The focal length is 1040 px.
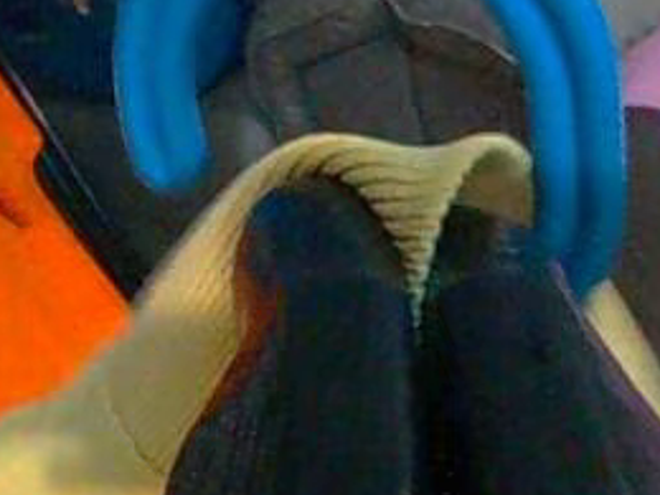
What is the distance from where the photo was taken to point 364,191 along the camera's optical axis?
0.306ft

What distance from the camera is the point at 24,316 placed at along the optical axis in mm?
773

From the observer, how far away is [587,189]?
99 millimetres

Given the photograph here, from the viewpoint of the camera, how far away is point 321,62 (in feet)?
3.390

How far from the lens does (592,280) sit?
4.11 inches

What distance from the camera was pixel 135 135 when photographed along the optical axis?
0.113 meters

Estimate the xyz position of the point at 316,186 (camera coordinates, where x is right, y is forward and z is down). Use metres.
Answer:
(-0.001, 0.096, -0.006)

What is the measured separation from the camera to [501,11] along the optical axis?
0.095 metres

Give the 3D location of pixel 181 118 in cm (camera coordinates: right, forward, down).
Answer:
(-1.7, 11.2, -1.4)

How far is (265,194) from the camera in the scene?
98 mm

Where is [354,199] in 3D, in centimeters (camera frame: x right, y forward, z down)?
(0.2, 9.3, -0.5)

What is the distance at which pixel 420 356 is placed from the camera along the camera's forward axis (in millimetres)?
73
